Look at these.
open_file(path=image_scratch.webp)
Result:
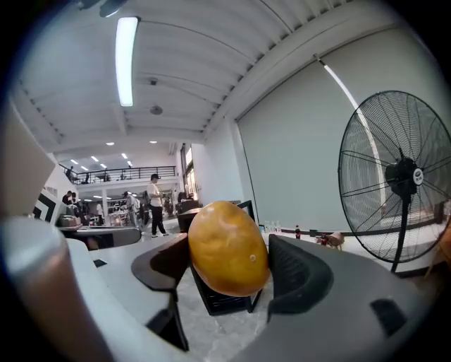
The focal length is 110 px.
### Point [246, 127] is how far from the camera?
199 centimetres

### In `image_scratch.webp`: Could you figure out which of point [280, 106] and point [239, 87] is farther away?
point [239, 87]

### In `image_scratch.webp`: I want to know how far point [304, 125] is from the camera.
112 centimetres

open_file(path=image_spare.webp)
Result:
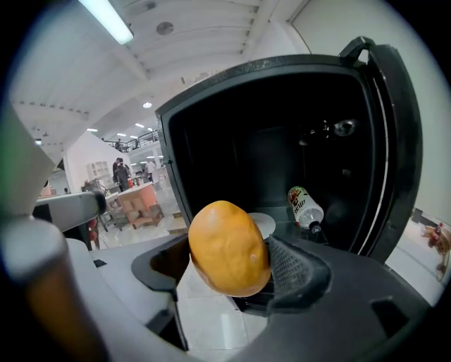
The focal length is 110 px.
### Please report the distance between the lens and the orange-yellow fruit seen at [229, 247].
7 centimetres

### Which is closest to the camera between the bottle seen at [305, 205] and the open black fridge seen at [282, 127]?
the bottle

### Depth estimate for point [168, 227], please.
179 centimetres

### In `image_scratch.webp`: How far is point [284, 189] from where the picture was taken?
147 centimetres

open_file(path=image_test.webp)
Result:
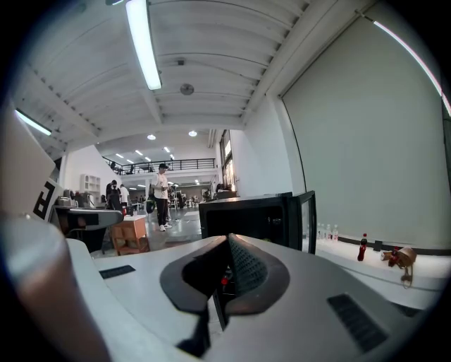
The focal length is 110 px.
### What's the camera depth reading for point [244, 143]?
280 centimetres

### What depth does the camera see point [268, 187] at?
190 centimetres

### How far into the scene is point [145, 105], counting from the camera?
170 centimetres

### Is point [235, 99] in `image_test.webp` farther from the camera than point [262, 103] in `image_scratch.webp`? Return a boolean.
true

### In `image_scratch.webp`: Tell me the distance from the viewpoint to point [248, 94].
156 centimetres

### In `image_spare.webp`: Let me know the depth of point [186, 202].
21 centimetres

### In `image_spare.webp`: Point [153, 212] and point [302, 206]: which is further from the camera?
point [153, 212]

